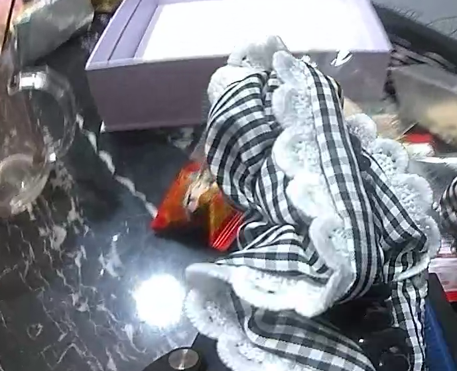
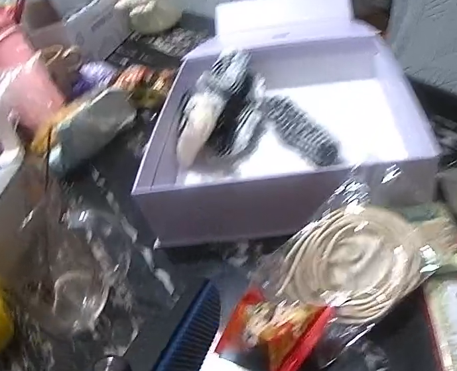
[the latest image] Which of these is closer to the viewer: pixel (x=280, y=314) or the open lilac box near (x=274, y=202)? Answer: Pixel (x=280, y=314) is in front.
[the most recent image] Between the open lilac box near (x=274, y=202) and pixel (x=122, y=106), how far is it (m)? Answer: About 0.248m.
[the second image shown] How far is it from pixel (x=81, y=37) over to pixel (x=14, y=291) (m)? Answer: Looks like 0.488m.
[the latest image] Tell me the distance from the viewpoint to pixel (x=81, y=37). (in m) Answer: 0.603m or so.
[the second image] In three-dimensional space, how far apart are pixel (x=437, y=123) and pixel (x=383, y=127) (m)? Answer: About 0.058m, straight-line.
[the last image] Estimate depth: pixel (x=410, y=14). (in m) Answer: I'd say 0.609m.
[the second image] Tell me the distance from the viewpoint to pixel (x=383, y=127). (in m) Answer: Pixel (x=383, y=127) sits about 0.366m away.
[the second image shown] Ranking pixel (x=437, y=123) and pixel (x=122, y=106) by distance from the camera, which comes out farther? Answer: Pixel (x=122, y=106) sits farther back.
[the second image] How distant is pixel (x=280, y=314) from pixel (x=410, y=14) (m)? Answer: Around 0.607m.
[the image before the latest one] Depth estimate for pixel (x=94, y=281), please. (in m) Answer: I'd estimate 0.228m.
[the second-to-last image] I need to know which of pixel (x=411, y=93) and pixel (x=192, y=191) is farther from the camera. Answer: Pixel (x=411, y=93) sits farther back.
